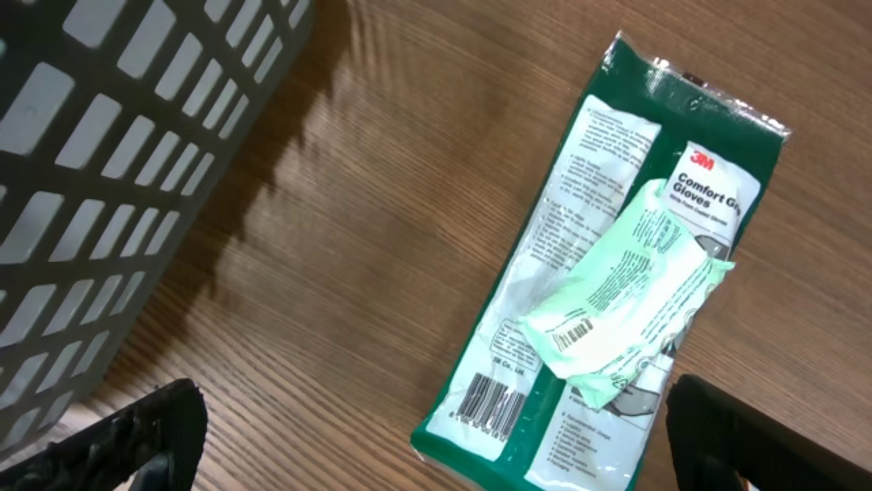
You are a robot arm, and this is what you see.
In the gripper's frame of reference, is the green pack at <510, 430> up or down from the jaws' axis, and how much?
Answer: 14.8 cm down
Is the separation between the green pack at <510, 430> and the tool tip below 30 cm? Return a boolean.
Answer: True
